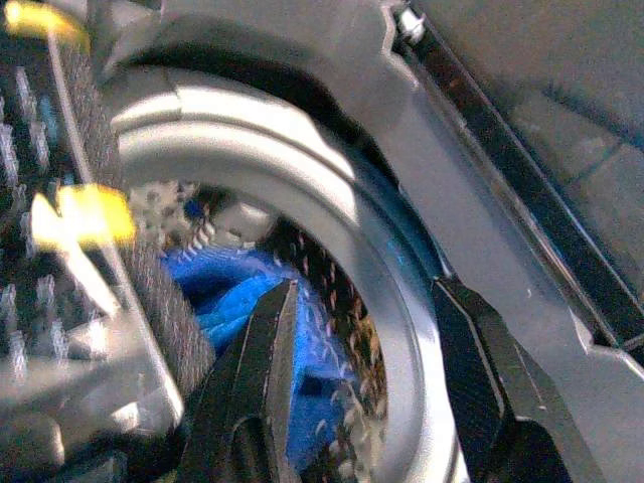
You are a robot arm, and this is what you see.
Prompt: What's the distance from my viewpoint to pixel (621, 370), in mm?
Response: 243 millimeters

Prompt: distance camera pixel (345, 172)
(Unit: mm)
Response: 407 millimeters

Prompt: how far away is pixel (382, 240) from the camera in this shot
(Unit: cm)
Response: 42.3 centimeters

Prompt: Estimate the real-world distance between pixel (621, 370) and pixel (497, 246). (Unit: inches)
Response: 4.2 inches

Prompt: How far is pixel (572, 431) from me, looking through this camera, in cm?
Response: 6.4 centimeters

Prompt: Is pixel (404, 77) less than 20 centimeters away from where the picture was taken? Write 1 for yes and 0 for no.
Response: 0

